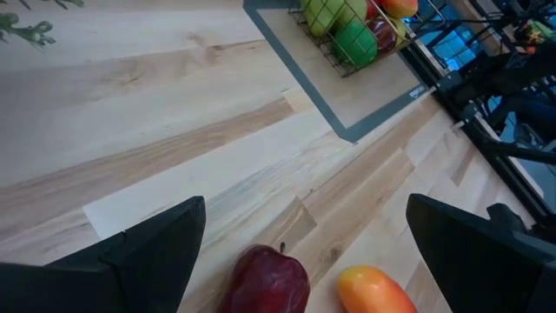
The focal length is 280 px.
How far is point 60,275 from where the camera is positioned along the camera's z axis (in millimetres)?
46

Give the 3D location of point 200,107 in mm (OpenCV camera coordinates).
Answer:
(-91, -59, 318)

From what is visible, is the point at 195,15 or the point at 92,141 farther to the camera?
the point at 195,15

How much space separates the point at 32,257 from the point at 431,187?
533 mm

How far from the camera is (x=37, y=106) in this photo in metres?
0.233

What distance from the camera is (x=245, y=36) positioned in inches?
16.47

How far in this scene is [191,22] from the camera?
373mm

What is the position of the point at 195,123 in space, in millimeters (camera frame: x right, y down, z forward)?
(-92, -40, 306)

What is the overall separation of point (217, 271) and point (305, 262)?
96 mm

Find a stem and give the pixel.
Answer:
(282, 248)

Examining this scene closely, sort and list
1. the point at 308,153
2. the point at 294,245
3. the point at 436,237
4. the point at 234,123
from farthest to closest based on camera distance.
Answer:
the point at 308,153 → the point at 234,123 → the point at 294,245 → the point at 436,237

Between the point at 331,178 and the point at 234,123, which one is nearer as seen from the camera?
the point at 234,123

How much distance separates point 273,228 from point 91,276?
0.821ft

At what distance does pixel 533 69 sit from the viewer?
1.807ft

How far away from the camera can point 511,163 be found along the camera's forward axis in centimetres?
70.2

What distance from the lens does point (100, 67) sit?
0.909 feet

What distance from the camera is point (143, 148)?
26.4 centimetres

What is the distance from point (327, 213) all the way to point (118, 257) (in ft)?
0.987
